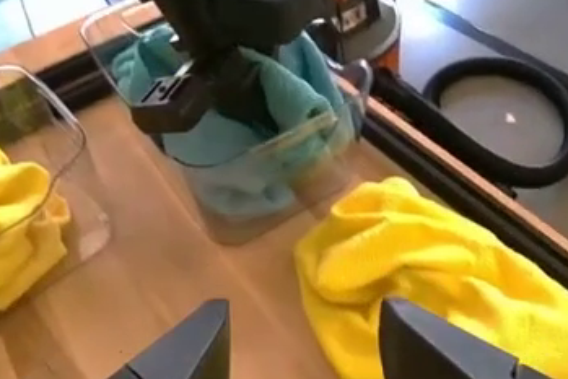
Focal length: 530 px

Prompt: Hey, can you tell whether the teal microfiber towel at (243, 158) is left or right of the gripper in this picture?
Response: left

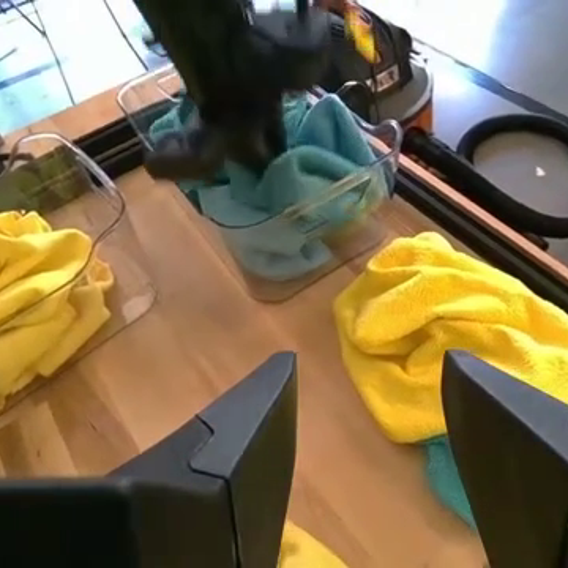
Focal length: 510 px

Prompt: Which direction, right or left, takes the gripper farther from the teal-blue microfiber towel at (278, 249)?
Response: right

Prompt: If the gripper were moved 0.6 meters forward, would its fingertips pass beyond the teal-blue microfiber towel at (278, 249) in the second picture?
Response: yes

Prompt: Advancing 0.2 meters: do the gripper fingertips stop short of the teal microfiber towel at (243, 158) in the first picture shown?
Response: yes

